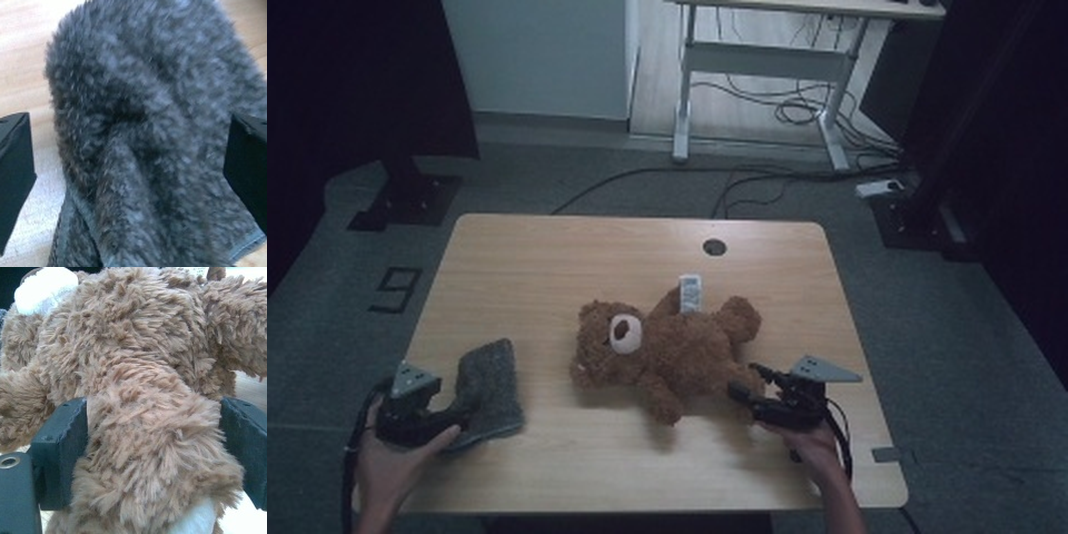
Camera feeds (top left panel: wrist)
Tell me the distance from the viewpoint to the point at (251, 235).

Roughly 14.3 cm from the viewpoint.

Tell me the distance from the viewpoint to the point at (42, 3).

Roughly 22.9 cm from the viewpoint.

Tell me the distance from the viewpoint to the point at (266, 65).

Roughly 21.9 cm from the viewpoint.

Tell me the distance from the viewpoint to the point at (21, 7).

Roughly 22.4 cm from the viewpoint.

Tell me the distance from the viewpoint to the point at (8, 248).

Roughly 13.8 cm from the viewpoint.

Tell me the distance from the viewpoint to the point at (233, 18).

Roughly 24.3 cm from the viewpoint.

